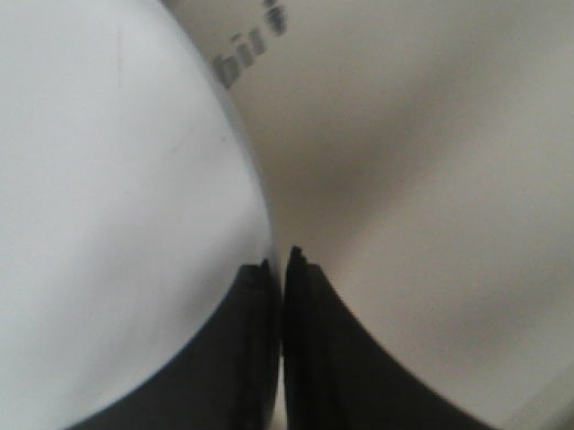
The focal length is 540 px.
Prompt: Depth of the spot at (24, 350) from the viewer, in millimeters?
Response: 177 millimeters

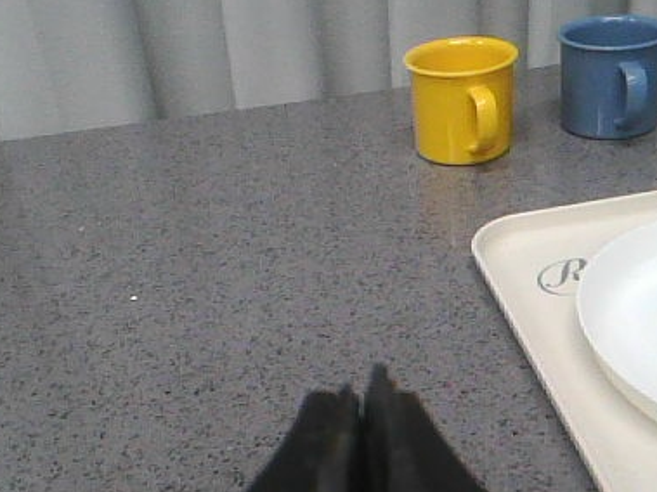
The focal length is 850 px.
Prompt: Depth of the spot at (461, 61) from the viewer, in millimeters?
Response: 614 millimeters

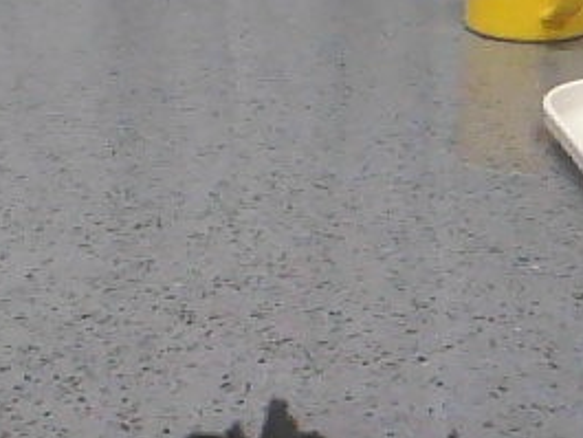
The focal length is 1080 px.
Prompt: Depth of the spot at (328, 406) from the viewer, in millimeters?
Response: 262 millimeters

